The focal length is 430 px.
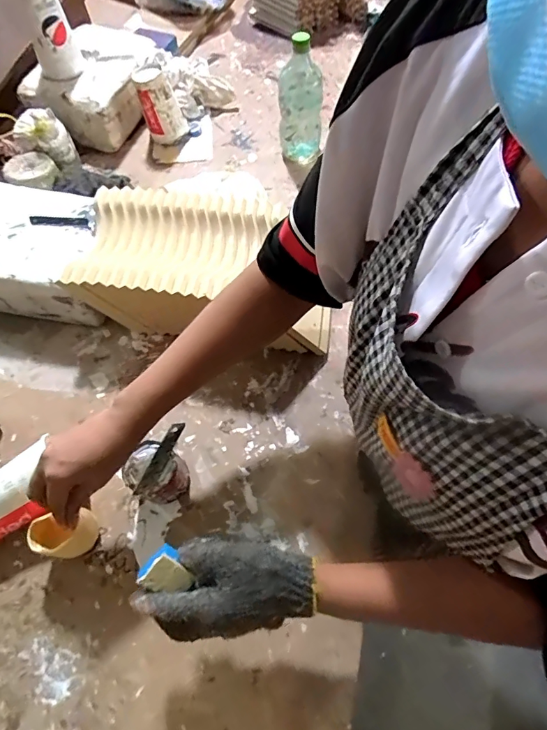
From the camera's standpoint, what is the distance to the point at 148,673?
46.9 centimetres

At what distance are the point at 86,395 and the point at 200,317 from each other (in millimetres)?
277

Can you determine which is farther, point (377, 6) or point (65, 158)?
point (377, 6)

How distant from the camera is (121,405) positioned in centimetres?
45.5

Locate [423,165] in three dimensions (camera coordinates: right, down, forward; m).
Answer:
(0.093, -0.124, 0.265)

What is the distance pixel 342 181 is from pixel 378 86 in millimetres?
67

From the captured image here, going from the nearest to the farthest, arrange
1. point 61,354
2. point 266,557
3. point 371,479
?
1. point 266,557
2. point 371,479
3. point 61,354

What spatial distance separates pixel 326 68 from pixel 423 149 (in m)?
1.009

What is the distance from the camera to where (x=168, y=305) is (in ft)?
1.993

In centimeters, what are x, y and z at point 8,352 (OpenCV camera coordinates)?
(-42.3, -2.1, 68.3)

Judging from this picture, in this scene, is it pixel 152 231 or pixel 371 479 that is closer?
pixel 371 479

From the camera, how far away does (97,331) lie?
69.1 cm

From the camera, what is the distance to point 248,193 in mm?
785

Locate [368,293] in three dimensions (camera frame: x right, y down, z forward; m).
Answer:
(0.076, -0.057, 0.343)

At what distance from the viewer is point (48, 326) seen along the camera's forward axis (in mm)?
717

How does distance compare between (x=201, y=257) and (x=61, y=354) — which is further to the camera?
(x=61, y=354)

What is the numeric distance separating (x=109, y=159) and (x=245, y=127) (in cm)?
30.5

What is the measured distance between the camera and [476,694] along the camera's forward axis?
1.178m

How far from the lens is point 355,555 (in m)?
0.517

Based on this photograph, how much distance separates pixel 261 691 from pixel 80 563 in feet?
0.844

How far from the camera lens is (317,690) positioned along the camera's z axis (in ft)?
1.513

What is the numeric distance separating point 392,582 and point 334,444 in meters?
0.223

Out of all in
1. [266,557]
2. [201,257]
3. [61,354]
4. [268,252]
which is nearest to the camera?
[266,557]
